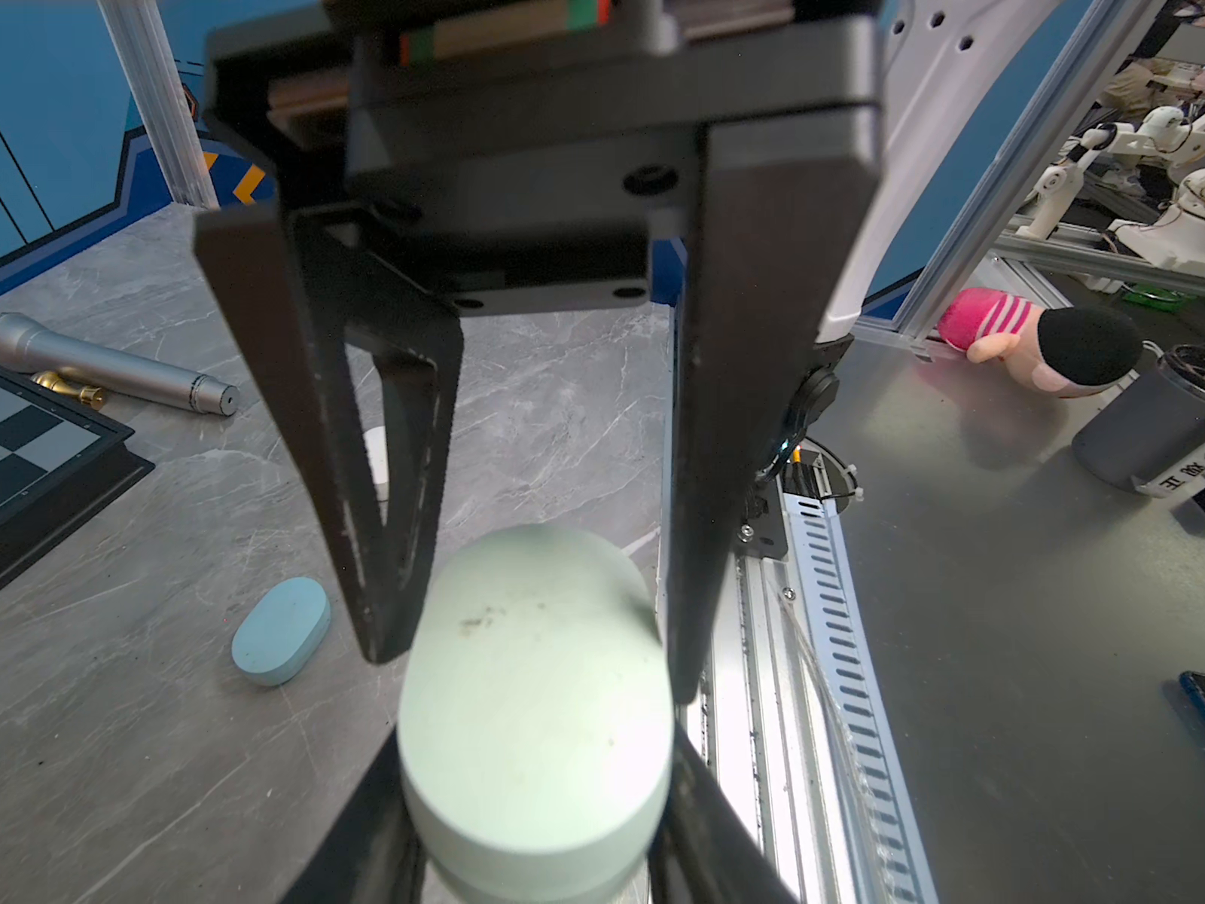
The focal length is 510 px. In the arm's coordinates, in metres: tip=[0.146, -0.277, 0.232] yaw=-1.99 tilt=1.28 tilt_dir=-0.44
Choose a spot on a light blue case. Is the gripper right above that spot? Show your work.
Light blue case: pixel (283, 630)
Spot straight below the gripper: (531, 735)
Error right in the image ≈ -0.130 m
Error up in the image ≈ 0.115 m
Image right, in the arm's axes = (cos(yaw), sin(yaw)) = (cos(-1.99), sin(-1.99)) = (-0.407, -0.913)
Image up, in the arm's axes = (-sin(yaw), cos(yaw)) = (0.913, -0.407)
Move = error right × image right + error up × image up = -0.130 × (-0.407, -0.913) + 0.115 × (0.913, -0.407) = (0.158, 0.072) m
Goal = tip + move = (0.146, -0.277) + (0.158, 0.072) = (0.304, -0.205) m
Length of the move = √(0.158² + 0.072²) = 0.174 m
Lined up (within 0.02 m)? 0.174 ≥ 0.02, so no
